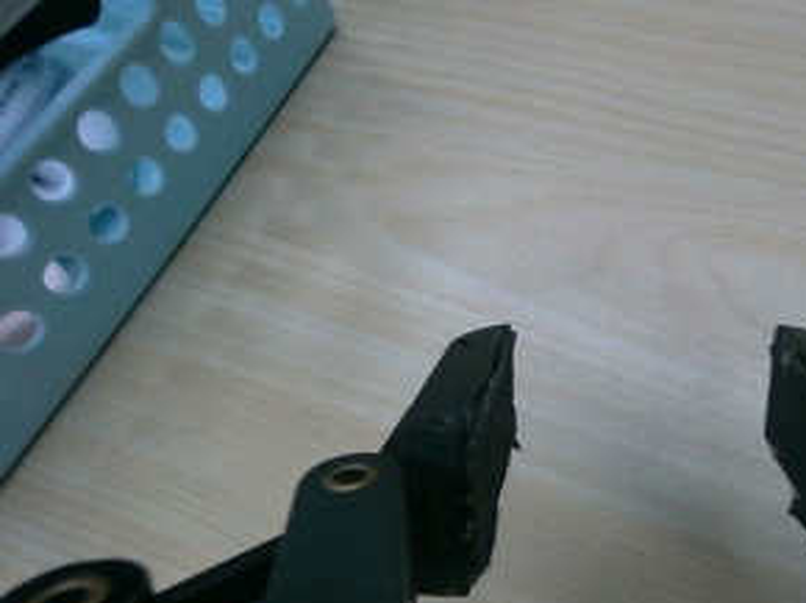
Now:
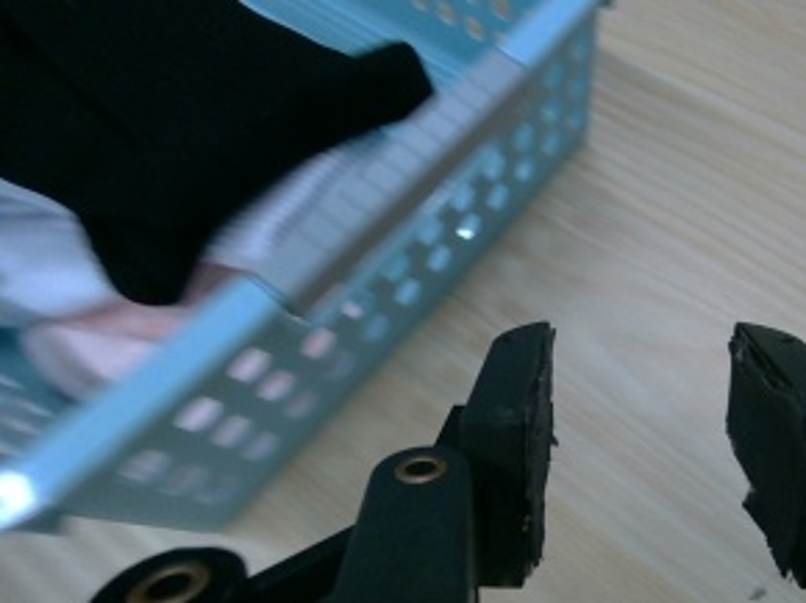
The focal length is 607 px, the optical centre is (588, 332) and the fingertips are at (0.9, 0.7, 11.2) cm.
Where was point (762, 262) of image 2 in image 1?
[569, 98]
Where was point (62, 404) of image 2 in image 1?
out of view
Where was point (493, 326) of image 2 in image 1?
[262, 252]
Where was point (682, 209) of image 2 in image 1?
[463, 70]
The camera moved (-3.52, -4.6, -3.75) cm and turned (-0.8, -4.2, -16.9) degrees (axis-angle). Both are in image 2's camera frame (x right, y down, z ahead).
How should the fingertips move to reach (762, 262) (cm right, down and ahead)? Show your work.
In image 1: (569, 98)
Lens distortion: small
With the camera's turn undone = (569, 98) rotated by (0.8, 4.2, 16.9) degrees = (684, 98)
Parallax in y = 98 - 262 = -164 px
Pixels from centre = 98 - 332 = -234 px
Depth = (focal length × move down - pixels from centre × move ahead) / parallax = (607 × (-4.6) - (-234) × (-3.75)) / (-164) = (-2792.2 - 877.5) / (-164) = -3669.7 / (-164) = 22.4 cm
Right of the camera = (x - centre x) × depth / focal length = (762 - 588) × 22.4 / 607 = 6.4 cm
Down from the camera = (y - centre y) × depth / focal length = (262 - 332) × 22.4 / 607 = -2.6 cm
From the fingertips = (right, down, depth) - fingertips = (6.4, -2.6, 22.4) - (0.9, 0.7, 11.2) = (5.5, -3.3, 11.2) cm
Is that point where the fingertips would close? no
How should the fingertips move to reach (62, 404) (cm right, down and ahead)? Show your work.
In image 1: out of view, so can't triangulate
Estimated depth ≈ 17.9 cm
Right of the camera ≈ -15.7 cm
Down from the camera ≈ 2.1 cm
From the fingertips = (right, down, depth) - fingertips = (-15.7, 2.1, 17.9) - (0.9, 0.7, 11.2) = (-16.6, 1.4, 6.7) cm
Is that point where the fingertips would close? no
